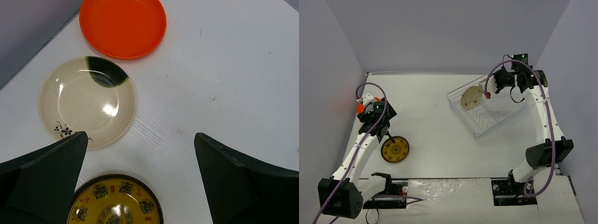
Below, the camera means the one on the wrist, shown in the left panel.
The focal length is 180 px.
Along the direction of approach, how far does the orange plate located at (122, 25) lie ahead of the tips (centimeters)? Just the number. 24.9
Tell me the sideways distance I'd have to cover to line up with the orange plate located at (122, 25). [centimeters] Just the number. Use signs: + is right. -4.1
